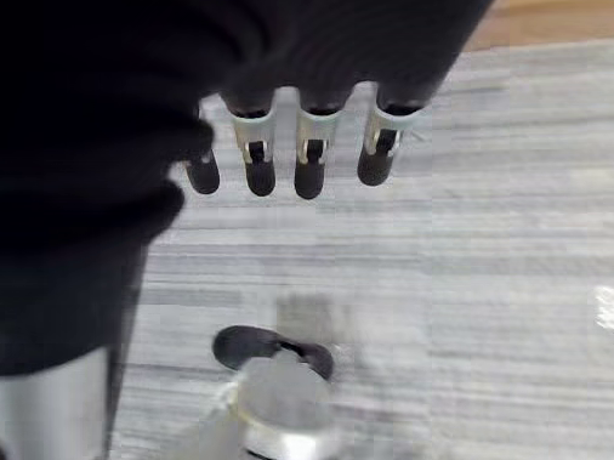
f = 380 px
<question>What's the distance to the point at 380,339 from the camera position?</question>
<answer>62.2 cm</answer>
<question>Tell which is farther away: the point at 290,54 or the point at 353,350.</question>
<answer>the point at 353,350</answer>
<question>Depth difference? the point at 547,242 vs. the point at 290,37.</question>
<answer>56.9 cm</answer>
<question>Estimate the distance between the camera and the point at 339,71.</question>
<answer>9.6 cm</answer>
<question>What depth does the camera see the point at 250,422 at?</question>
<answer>27.9 cm</answer>
